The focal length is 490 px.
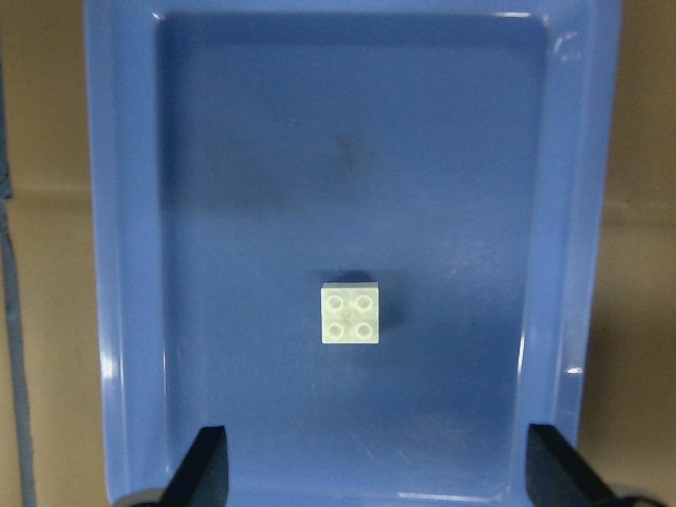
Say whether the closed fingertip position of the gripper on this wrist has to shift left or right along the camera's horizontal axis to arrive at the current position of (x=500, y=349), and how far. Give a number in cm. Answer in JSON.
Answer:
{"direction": "right", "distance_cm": 8.1}

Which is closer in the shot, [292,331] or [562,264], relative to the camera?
[562,264]

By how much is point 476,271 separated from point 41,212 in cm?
25.9

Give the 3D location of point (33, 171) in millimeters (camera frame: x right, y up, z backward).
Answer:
(-182, 50, -289)

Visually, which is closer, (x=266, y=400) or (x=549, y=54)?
(x=549, y=54)

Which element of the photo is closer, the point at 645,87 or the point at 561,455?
the point at 561,455

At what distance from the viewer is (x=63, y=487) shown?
0.316 m

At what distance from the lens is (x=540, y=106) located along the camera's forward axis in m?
0.266

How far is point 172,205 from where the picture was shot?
285 mm

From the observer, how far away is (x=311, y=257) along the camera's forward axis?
285mm

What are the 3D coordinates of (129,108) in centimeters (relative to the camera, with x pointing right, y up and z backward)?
(-11.4, 7.9, -26.4)

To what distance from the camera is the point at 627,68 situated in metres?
0.261

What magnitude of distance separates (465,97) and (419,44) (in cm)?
3.8

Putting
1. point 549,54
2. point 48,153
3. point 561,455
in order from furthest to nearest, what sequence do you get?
point 48,153 > point 549,54 > point 561,455

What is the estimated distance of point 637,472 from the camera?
0.292 m

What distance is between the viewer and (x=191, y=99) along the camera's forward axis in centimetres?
27.7

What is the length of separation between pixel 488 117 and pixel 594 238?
84mm

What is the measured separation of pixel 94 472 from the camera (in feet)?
1.027

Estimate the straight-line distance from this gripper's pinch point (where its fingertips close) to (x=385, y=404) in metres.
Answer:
0.138

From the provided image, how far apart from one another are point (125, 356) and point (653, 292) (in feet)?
0.981

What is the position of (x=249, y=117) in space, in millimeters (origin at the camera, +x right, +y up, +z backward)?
(-51, 78, -276)

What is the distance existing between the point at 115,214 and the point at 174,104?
0.235 ft

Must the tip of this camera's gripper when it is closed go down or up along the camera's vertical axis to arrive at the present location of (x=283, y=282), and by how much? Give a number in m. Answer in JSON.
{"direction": "up", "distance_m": 0.042}

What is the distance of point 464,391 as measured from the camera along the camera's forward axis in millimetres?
290

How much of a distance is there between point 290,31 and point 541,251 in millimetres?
185

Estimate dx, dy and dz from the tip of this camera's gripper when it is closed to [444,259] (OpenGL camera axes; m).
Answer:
(0.047, 0.055, -0.121)

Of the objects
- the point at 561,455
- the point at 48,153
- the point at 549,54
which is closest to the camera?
the point at 561,455
